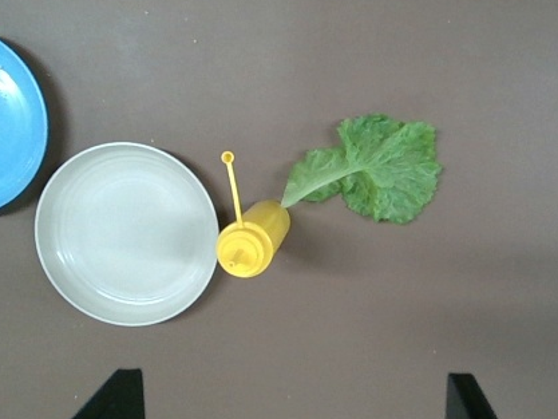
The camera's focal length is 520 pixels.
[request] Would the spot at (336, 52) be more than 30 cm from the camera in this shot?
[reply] yep
